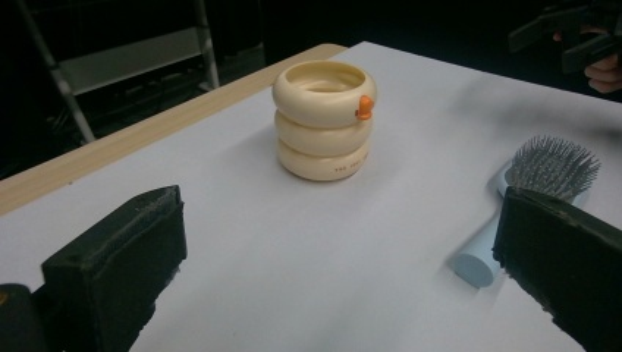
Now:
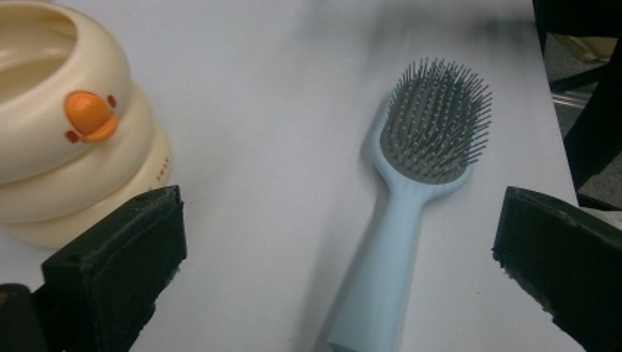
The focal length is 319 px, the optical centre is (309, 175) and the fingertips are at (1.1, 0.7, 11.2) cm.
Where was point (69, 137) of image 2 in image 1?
[355, 112]
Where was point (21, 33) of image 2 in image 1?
[329, 75]
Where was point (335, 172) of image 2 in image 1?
[467, 189]
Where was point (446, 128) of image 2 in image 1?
[555, 174]
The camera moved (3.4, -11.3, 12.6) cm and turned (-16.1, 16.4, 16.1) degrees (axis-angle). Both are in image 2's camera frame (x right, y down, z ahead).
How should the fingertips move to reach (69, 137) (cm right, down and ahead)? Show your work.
In image 1: (355, 112)
Lens distortion: small
Without the rotation = (355, 112) rotated by (16.1, -16.4, -16.1) degrees = (228, 12)
Parallax in x = 228 - 69 = 159 px
Pixels from centre = 228 - 309 = -81 px
Depth = (focal length * move right - pixels from centre * move ahead) / parallax = (319 * 3.4 - (-81) * 12.6) / 159 = (1084.6 - (-1020.6)) / 159 = 2105.2 / 159 = 13.2 cm
Right of the camera = (x - centre x) * depth / focal length = (69 - 309) * 13.2 / 319 = -9.9 cm
Down from the camera = (y - centre y) * depth / focal length = (137 - 175) * 13.2 / 319 = -1.6 cm
From the fingertips = (right, down, depth) - fingertips = (-9.9, -1.6, 13.2) - (1.1, 0.7, 11.2) = (-11.0, -2.3, 2.0) cm
Is that point where the fingertips would close? no
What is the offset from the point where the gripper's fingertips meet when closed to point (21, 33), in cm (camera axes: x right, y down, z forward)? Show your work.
In image 1: (329, 75)
Lens distortion: small
Without the rotation = (329, 75) rotated by (16.1, -16.4, -16.1) degrees = (184, -30)
Parallax in x = 184 - 21 = 163 px
Pixels from centre = 184 - 309 = -125 px
Depth = (focal length * move right - pixels from centre * move ahead) / parallax = (319 * 3.4 - (-125) * 12.6) / 163 = (1084.6 - (-1575)) / 163 = 2659.6 / 163 = 16.3 cm
Right of the camera = (x - centre x) * depth / focal length = (21 - 309) * 16.3 / 319 = -14.7 cm
Down from the camera = (y - centre y) * depth / focal length = (33 - 175) * 16.3 / 319 = -7.3 cm
From the fingertips = (right, down, depth) - fingertips = (-14.7, -7.3, 16.3) - (1.1, 0.7, 11.2) = (-15.8, -8.0, 5.1) cm
Is that point where the fingertips would close? no
